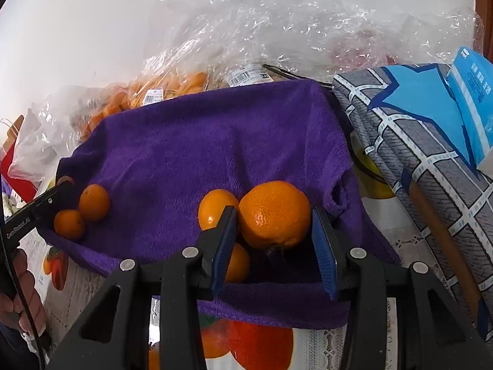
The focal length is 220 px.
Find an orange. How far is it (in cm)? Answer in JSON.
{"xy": [274, 212], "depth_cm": 10.6}
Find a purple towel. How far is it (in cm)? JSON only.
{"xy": [156, 157], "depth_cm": 22.2}
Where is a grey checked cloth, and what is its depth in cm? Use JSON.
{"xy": [389, 135], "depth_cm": 13.5}
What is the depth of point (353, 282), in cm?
6.4
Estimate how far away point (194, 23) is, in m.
0.292
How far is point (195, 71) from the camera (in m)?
0.295
